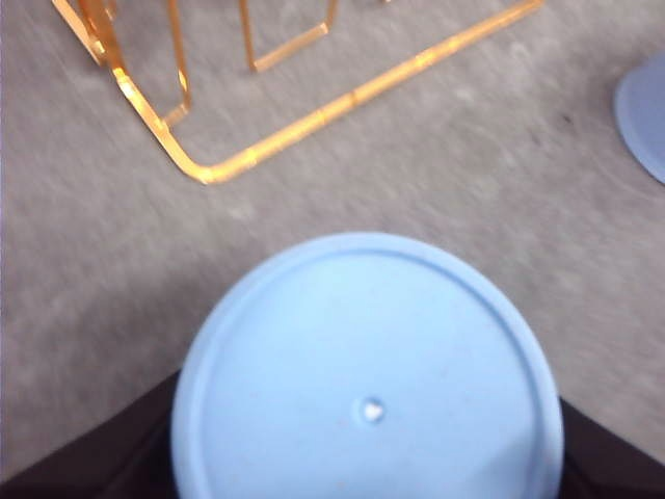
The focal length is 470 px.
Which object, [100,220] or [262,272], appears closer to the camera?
[262,272]

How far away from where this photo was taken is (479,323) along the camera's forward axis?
79 millimetres

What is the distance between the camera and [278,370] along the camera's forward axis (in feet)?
0.235

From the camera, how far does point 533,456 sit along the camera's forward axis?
7.5 cm

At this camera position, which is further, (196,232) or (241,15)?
(241,15)

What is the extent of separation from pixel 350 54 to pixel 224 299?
0.632 feet

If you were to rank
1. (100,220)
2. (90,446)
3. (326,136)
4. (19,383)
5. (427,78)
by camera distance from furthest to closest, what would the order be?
(427,78) → (326,136) → (100,220) → (19,383) → (90,446)

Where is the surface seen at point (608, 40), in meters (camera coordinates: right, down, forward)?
(0.149, -0.119, 0.269)

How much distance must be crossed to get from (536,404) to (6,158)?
0.693 ft

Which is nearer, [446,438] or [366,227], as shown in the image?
[446,438]

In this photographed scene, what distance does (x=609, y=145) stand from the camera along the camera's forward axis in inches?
9.52

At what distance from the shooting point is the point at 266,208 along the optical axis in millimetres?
200

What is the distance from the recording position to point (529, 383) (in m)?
0.076

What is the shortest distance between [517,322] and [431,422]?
2.2cm

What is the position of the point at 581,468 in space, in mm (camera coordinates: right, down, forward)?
(34, 32, 68)

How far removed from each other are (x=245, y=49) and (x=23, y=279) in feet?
0.452

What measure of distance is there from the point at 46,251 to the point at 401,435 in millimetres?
166

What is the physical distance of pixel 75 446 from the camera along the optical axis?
0.230 ft

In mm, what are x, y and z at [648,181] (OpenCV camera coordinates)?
(152, -34, 238)

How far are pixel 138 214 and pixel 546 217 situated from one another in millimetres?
179

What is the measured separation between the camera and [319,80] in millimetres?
227

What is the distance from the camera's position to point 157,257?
186mm

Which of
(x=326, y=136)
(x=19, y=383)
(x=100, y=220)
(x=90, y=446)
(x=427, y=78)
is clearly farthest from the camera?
(x=427, y=78)
